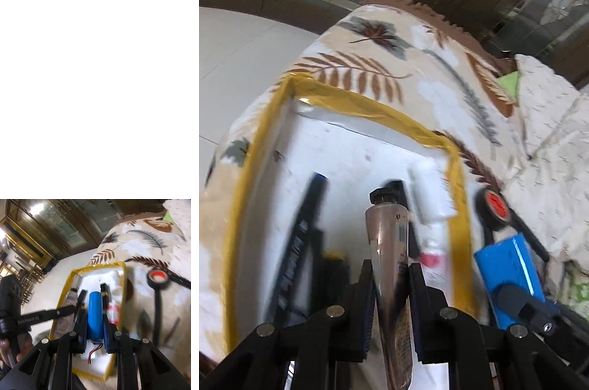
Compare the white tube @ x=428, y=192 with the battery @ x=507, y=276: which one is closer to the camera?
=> It's the battery.
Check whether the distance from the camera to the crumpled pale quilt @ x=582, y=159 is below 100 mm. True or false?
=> False
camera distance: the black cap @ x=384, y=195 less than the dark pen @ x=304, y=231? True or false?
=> True
